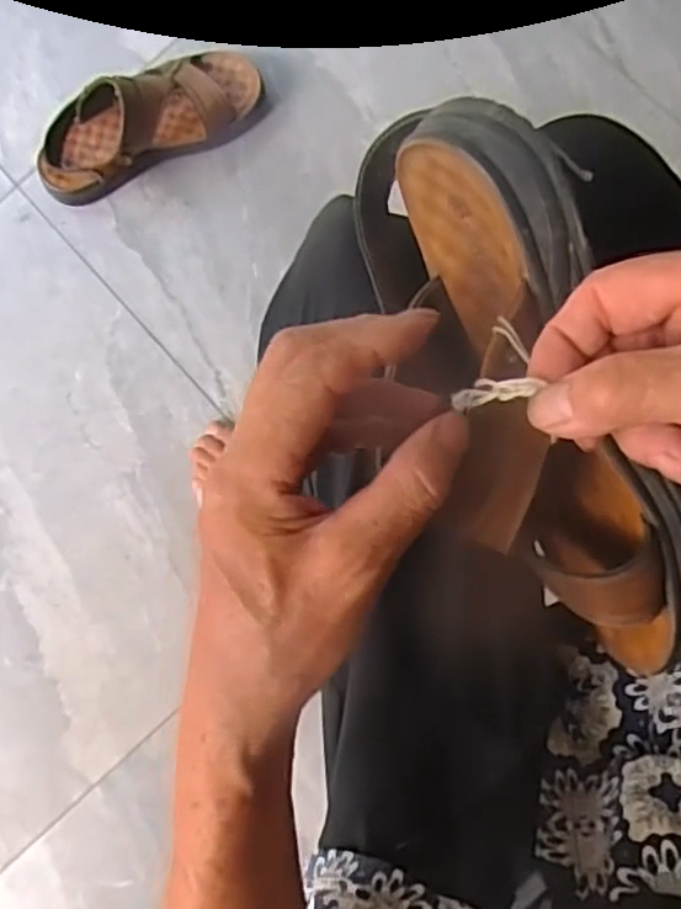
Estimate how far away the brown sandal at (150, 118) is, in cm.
91.2
